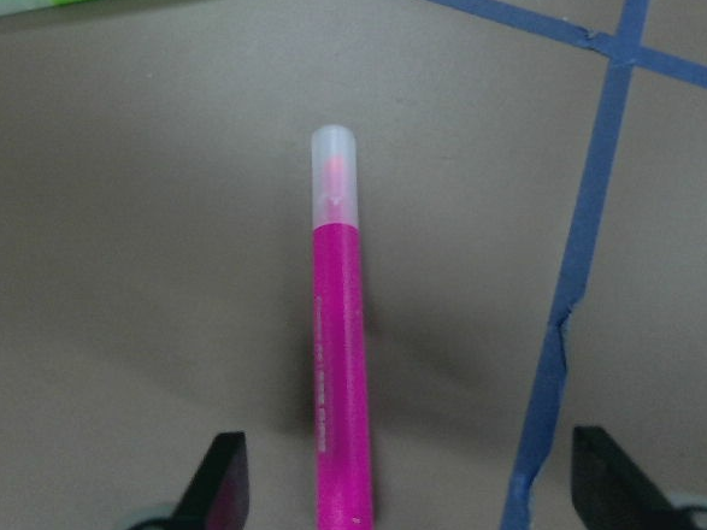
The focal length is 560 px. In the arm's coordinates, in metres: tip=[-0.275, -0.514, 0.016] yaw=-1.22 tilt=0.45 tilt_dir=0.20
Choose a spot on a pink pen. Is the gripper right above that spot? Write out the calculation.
Pink pen: at (340, 365)
Where the gripper would land: (399, 445)
Offset right in the picture ≈ -0.018 m
Offset up in the picture ≈ 0.024 m
Picture right, in the arm's axes = (cos(yaw), sin(yaw)) = (cos(-1.22), sin(-1.22)) = (0.344, -0.939)
Picture up, in the arm's axes = (-sin(yaw), cos(yaw)) = (0.939, 0.344)
Move = offset right * picture right + offset up * picture up = -0.018 * (0.344, -0.939) + 0.024 * (0.939, 0.344) = (0.016, 0.025) m
Goal = tip + move = (-0.275, -0.514) + (0.016, 0.025) = (-0.259, -0.489) m
Length of the move = sqrt(0.016^2 + 0.025^2) = 0.030 m
Lined up (within 0.02 m)? 0.030 >= 0.02, so no
